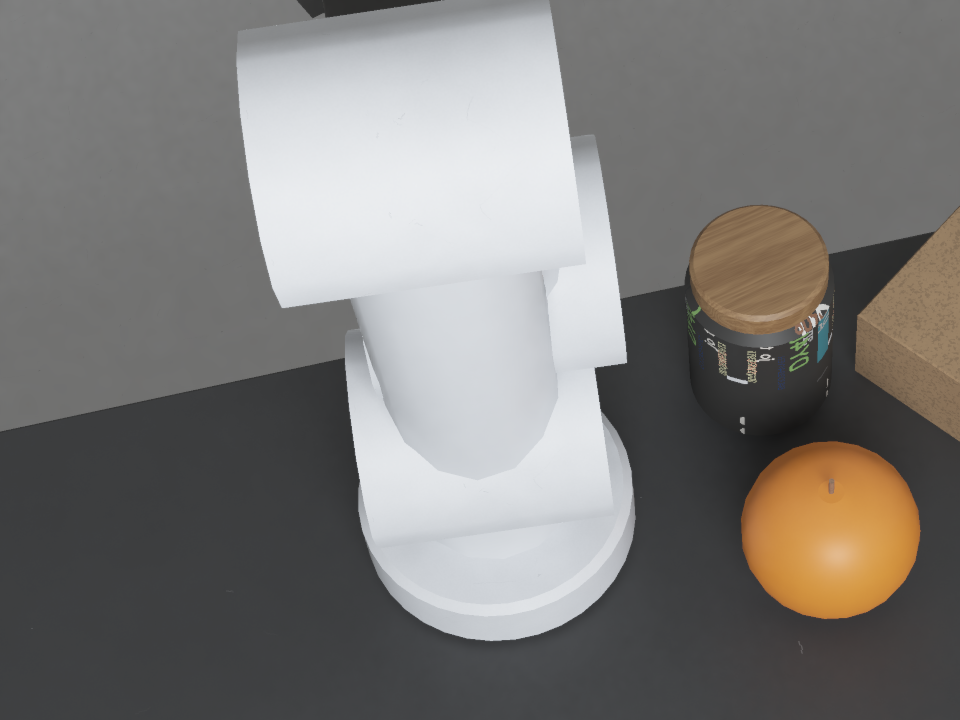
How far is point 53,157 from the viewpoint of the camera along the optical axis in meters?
2.29

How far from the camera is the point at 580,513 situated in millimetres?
1143

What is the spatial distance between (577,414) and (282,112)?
0.966ft

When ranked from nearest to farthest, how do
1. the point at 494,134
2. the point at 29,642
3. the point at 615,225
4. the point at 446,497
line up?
the point at 494,134 < the point at 446,497 < the point at 29,642 < the point at 615,225

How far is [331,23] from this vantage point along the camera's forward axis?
0.88 m

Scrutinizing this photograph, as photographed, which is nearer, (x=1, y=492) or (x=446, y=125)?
(x=446, y=125)

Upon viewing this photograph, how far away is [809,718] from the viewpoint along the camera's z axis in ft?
3.86

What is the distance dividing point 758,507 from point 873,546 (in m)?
0.06

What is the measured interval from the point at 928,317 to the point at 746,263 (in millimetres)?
101

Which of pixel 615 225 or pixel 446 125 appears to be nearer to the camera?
pixel 446 125

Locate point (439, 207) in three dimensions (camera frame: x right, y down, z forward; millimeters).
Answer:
(-13, -51, 860)

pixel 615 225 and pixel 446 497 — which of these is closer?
pixel 446 497

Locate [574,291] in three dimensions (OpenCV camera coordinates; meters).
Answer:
(0.039, -0.028, 1.057)

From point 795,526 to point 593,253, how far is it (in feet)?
0.58

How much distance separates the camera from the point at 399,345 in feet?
3.23

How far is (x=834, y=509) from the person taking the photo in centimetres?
114.6

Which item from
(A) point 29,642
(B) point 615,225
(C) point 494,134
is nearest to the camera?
(C) point 494,134

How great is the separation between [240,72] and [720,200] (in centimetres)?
136.3

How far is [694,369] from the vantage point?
123.4 cm

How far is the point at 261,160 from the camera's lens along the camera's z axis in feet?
2.81

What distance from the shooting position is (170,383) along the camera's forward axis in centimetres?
216.1

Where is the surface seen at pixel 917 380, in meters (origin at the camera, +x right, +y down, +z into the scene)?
(0.207, 0.010, 1.224)

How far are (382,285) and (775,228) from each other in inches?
13.32
